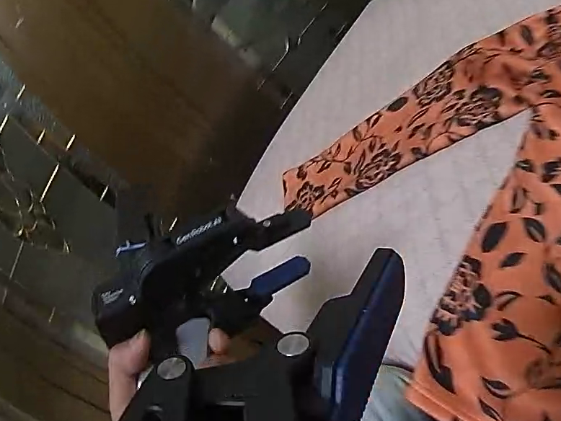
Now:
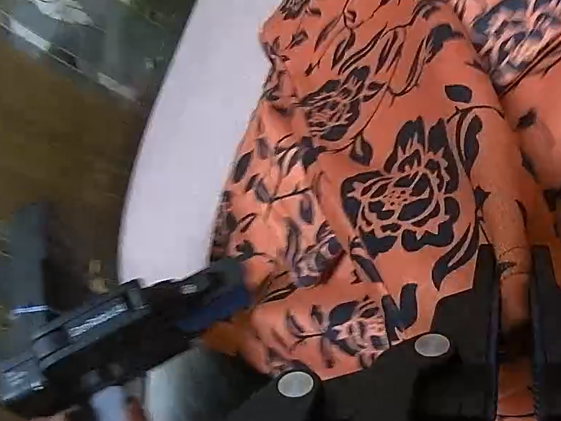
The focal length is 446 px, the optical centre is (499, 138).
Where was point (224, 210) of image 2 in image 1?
[462, 276]
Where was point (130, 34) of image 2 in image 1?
[269, 4]
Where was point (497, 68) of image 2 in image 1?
out of view
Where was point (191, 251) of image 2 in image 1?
hidden
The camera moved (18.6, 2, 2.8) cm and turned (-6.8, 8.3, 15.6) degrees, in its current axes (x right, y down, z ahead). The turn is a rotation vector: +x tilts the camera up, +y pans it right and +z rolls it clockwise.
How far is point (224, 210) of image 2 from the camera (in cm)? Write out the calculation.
In image 1: (462, 276)
Lens distortion: too large to triangulate
Estimated depth ~ 33.4 cm
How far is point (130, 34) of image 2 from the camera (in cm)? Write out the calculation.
In image 1: (269, 4)
Lens distortion: too large to triangulate
Estimated depth ~ 92.8 cm
